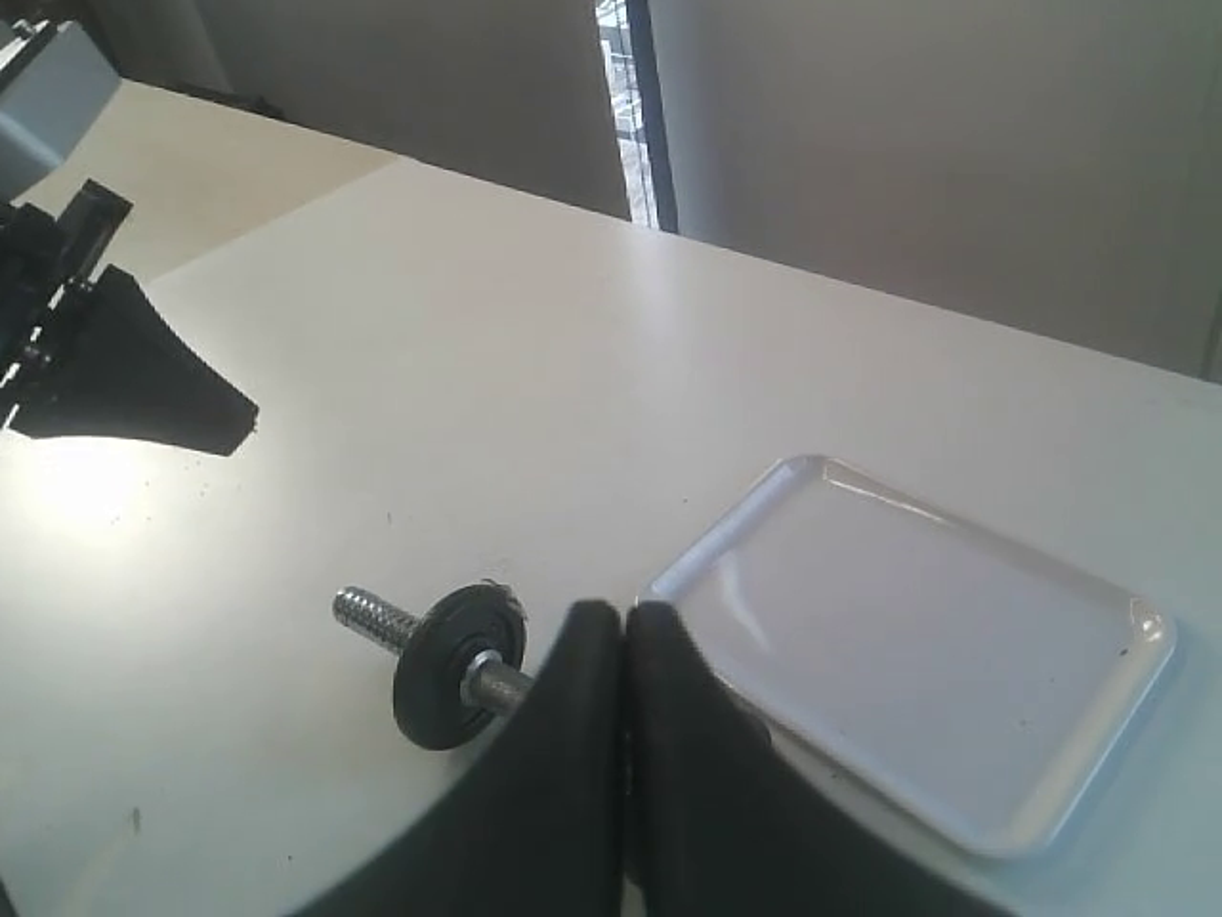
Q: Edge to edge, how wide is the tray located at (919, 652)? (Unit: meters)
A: About 0.259 m across.
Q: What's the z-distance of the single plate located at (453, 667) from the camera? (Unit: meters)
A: Looks like 0.511 m.
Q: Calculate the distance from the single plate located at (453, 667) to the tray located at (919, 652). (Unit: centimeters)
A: Looks like 26.3 cm.
